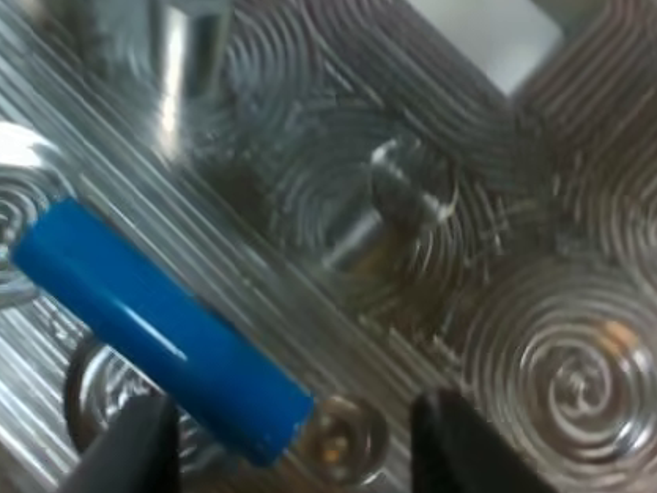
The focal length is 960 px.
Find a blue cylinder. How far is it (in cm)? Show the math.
Position in the image: (74, 257)
Edge pixels: (37, 222), (290, 440)
Apparent size = √((290 - 37)² + (440 - 222)²) = 334 px
Physical size ≈ 6.4 cm
Distance = focal length · physical size / apparent size = 960 · 6.4 / 334 = 18.4 cm
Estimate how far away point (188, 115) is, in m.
0.213
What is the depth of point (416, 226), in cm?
16.8
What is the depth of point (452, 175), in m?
0.216
